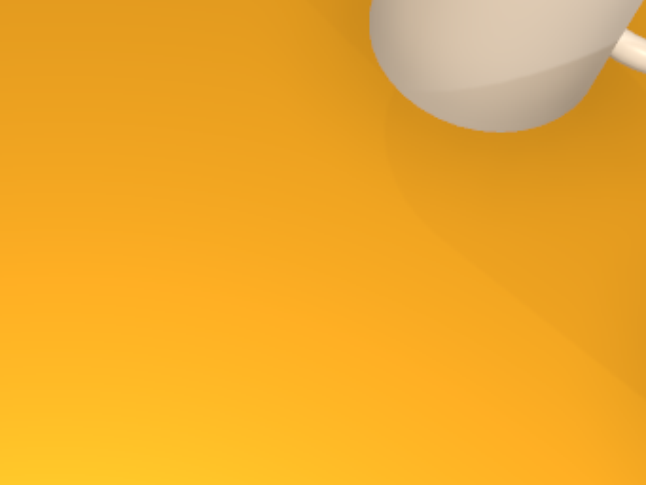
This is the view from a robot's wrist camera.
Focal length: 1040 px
Input: What's the range from the camera to the point at x=192, y=21? No need to be exact. Answer in a sentence.
Output: It's roughly 35 cm from the lens.
Input: What's the range from the camera to the point at x=626, y=415? No need to be exact. Answer in a sentence.
Output: It's roughly 31 cm from the lens.
Input: What's the range from the camera to the point at x=86, y=393? No need to be exact. Answer in a sentence.
Output: It's roughly 29 cm from the lens.
